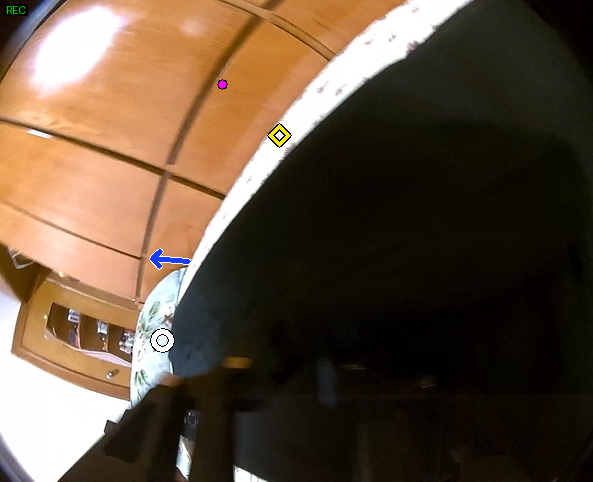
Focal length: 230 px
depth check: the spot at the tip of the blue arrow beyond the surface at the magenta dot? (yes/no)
Yes
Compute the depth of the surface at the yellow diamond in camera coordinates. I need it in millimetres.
Depth: 293 mm.
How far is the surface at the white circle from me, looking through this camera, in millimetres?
The camera is 567 mm from the surface at the white circle.
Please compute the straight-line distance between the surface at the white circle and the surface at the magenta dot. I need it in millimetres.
Looks like 674 mm.
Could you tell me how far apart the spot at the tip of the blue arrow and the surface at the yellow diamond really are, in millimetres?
About 623 mm.
